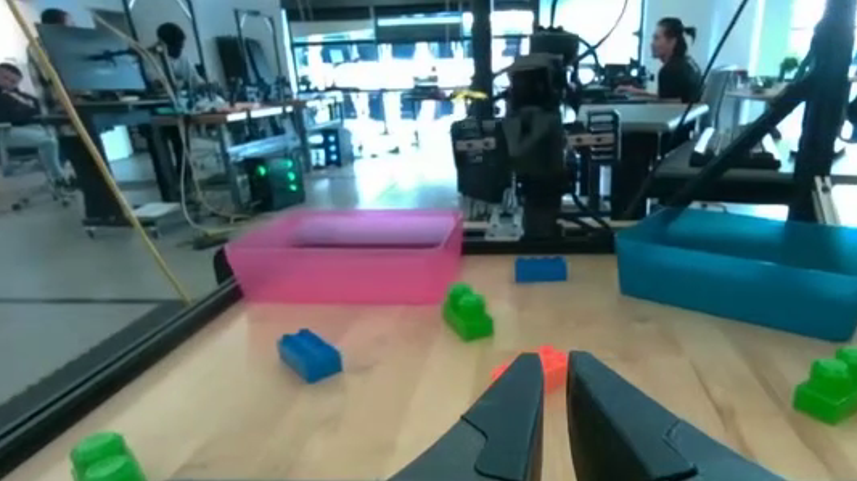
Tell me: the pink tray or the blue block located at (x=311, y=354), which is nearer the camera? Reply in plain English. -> Between the pink tray and the blue block located at (x=311, y=354), the one closer to the camera is the blue block.
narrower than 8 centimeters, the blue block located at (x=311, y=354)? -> Yep
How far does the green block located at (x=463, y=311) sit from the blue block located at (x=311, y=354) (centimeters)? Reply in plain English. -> The estimated distance from the green block located at (x=463, y=311) to the blue block located at (x=311, y=354) is 14.3 centimeters.
